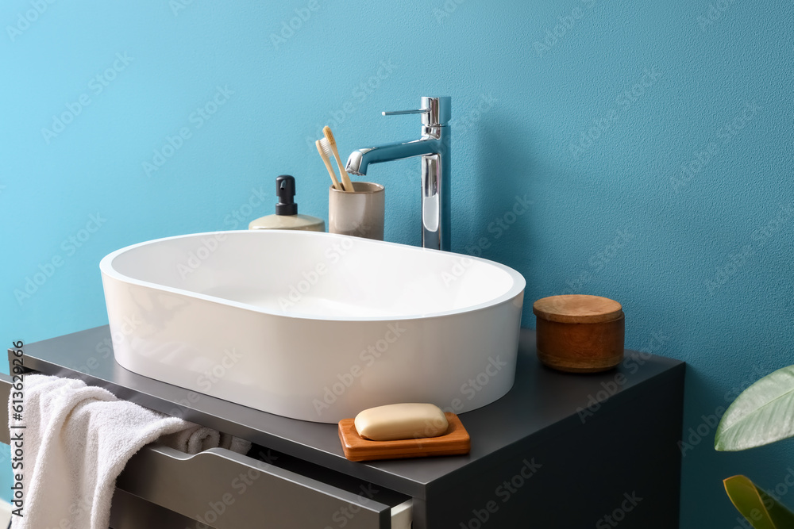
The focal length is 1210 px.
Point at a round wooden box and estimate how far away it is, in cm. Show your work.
Pixel: (580, 332)
Opposite edges: (537, 324), (622, 341)
Apparent size = √((622 - 537)² + (341 - 324)²) = 87 px
Actual size ≈ 9.4 cm
Distance = focal length × actual size / apparent size = 1210 × 9.4 / 87 = 130.7 cm
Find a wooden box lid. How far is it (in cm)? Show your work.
Pixel: (577, 308)
Opposite edges: (532, 308), (622, 310)
Apparent size = √((622 - 532)² + (310 - 308)²) = 90 px
Actual size ≈ 9.8 cm
Distance = focal length × actual size / apparent size = 1210 × 9.8 / 90 = 131.8 cm
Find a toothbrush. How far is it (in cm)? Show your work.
Pixel: (338, 159)
Opposite edges: (325, 125), (350, 191)
Apparent size = √((350 - 325)² + (191 - 125)²) = 71 px
Actual size ≈ 8.7 cm
Distance = focal length × actual size / apparent size = 1210 × 8.7 / 71 = 148.3 cm
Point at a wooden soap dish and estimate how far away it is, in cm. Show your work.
Pixel: (404, 446)
Opposite edges: (342, 445), (469, 440)
Apparent size = √((469 - 342)² + (445 - 440)²) = 127 px
Actual size ≈ 11.7 cm
Distance = focal length × actual size / apparent size = 1210 × 11.7 / 127 = 111.5 cm
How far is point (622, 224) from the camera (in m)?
1.388
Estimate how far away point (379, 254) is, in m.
1.484
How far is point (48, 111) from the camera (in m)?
2.101
